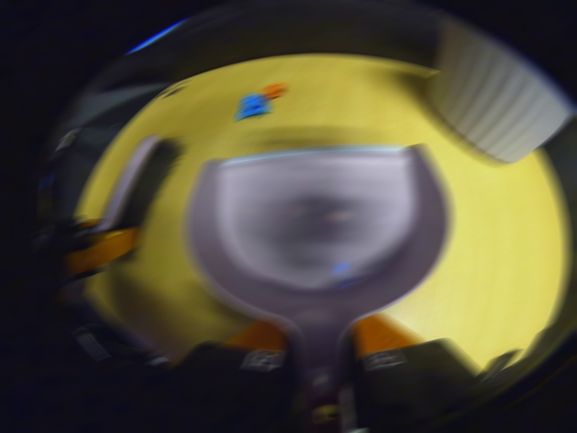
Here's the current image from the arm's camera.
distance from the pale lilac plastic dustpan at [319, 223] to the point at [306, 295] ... 0.064 m.
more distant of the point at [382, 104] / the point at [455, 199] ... The point at [382, 104].
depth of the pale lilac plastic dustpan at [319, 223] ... 0.149 m.
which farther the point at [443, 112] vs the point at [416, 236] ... The point at [443, 112].
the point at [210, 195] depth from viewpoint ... 0.168 m.
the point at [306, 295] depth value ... 0.130 m.
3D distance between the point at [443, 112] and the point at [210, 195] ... 0.286 m.
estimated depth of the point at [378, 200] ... 0.143 m.
